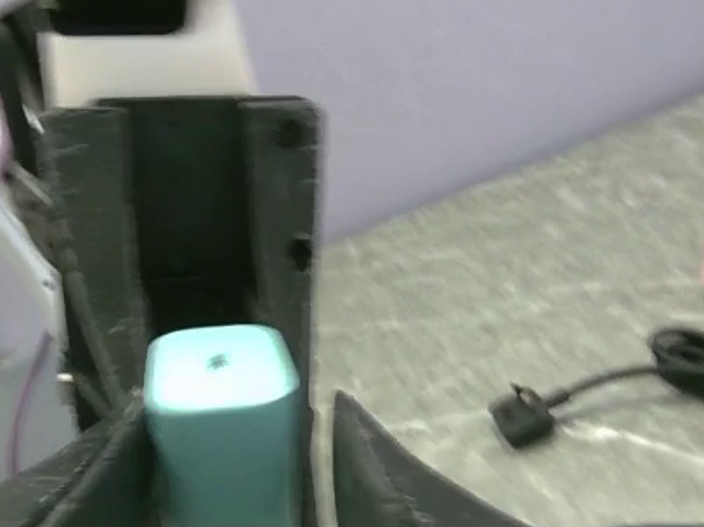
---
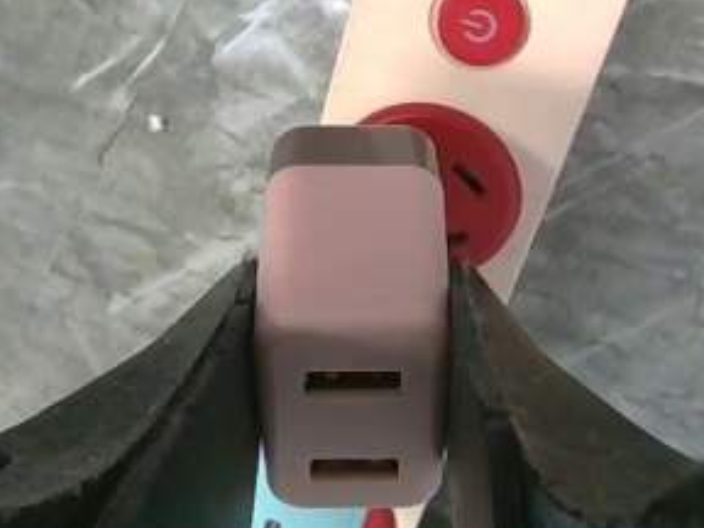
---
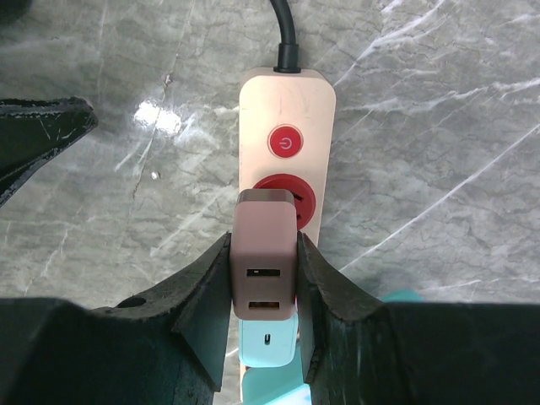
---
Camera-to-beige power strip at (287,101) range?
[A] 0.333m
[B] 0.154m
[B] 0.154m
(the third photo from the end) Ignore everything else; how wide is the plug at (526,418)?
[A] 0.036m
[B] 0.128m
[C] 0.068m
[A] 0.036m
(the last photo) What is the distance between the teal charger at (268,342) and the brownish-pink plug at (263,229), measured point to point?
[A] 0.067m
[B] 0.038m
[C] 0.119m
[A] 0.067m
